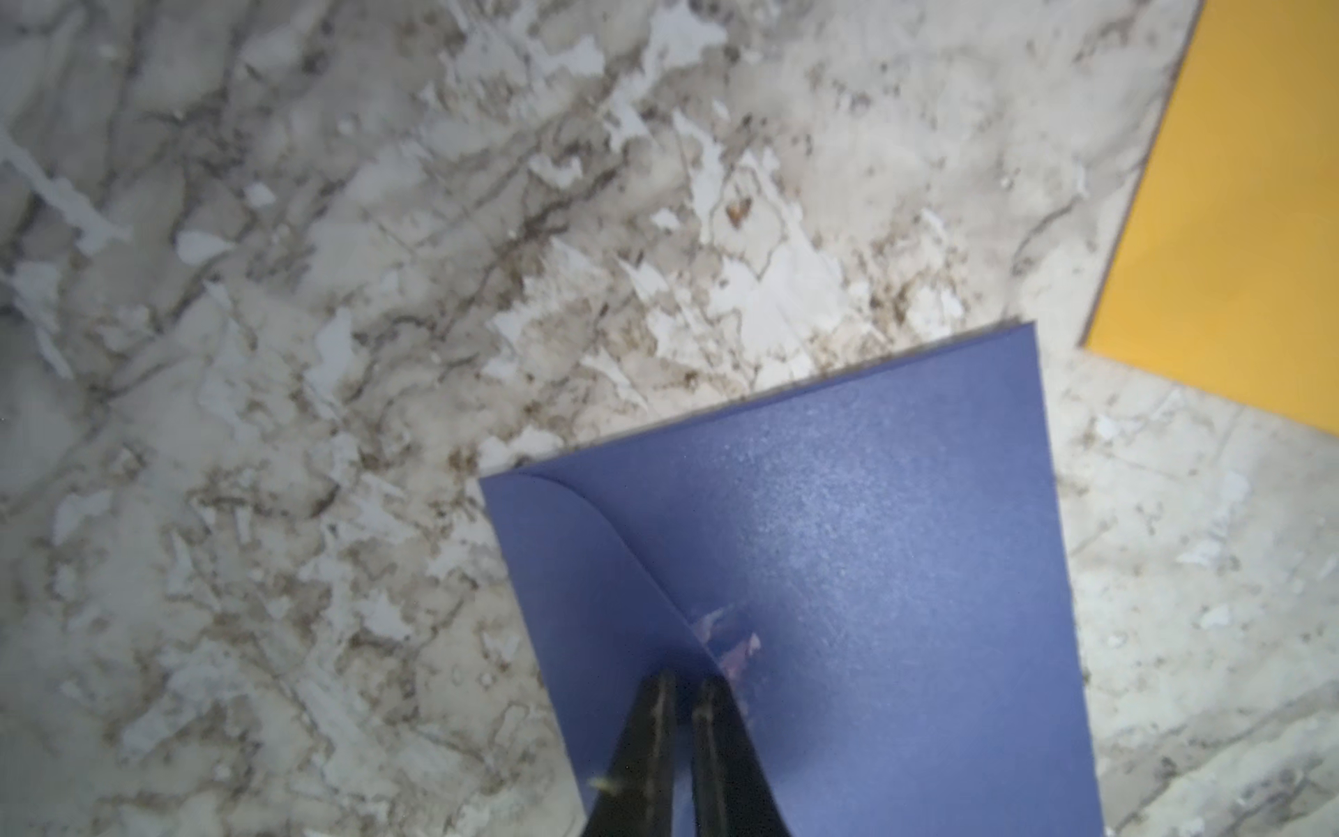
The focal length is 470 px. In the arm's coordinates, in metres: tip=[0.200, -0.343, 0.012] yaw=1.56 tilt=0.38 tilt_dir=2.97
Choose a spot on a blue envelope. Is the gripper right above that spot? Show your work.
Blue envelope: pixel (811, 542)
Spot straight below the gripper: (676, 690)
Error right in the picture ≈ 0.028 m
Error up in the picture ≈ 0.028 m
Picture right, in the arm's axes = (cos(yaw), sin(yaw)) = (cos(1.56), sin(1.56)) = (0.011, 1.000)
Picture up, in the arm's axes = (-sin(yaw), cos(yaw)) = (-1.000, 0.011)
Move = error right × picture right + error up × picture up = 0.028 × (0.011, 1.000) + 0.028 × (-1.000, 0.011) = (-0.028, 0.028) m
New position = tip + move = (0.200, -0.343) + (-0.028, 0.028) = (0.172, -0.315) m
Distance to move = √((-0.028)² + 0.028²) = 0.040 m
Lined up (within 0.02 m)? 0.040 ≥ 0.02, so no
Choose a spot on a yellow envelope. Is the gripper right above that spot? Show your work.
Yellow envelope: pixel (1220, 294)
Spot straight below the gripper: (676, 690)
Error right in the picture ≈ 0.104 m
Error up in the picture ≈ 0.073 m
Picture right, in the arm's axes = (cos(yaw), sin(yaw)) = (cos(1.56), sin(1.56)) = (0.011, 1.000)
Picture up, in the arm's axes = (-sin(yaw), cos(yaw)) = (-1.000, 0.011)
Move = error right × picture right + error up × picture up = 0.104 × (0.011, 1.000) + 0.073 × (-1.000, 0.011) = (-0.072, 0.105) m
New position = tip + move = (0.200, -0.343) + (-0.072, 0.105) = (0.128, -0.238) m
Distance to move = √((-0.072)² + 0.105²) = 0.127 m
Lined up (within 0.02 m)? 0.127 ≥ 0.02, so no
